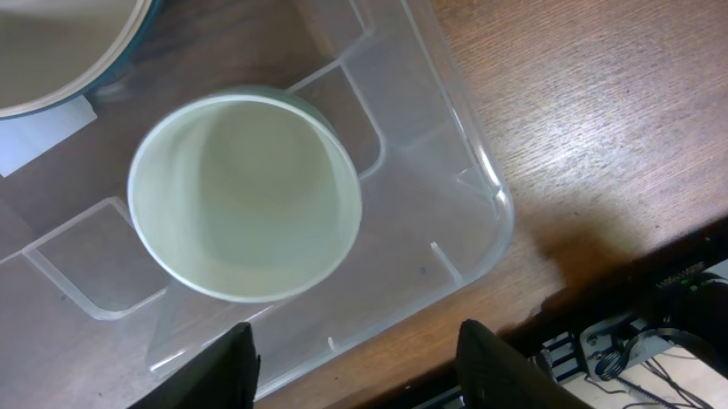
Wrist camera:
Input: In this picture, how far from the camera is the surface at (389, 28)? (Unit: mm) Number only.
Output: 241
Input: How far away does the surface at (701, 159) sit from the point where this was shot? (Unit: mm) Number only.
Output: 314
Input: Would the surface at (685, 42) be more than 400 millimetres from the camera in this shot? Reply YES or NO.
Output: NO
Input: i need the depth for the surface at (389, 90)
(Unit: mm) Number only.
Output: 255
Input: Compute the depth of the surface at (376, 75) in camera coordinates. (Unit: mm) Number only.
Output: 250
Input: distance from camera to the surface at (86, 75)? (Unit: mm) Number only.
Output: 165
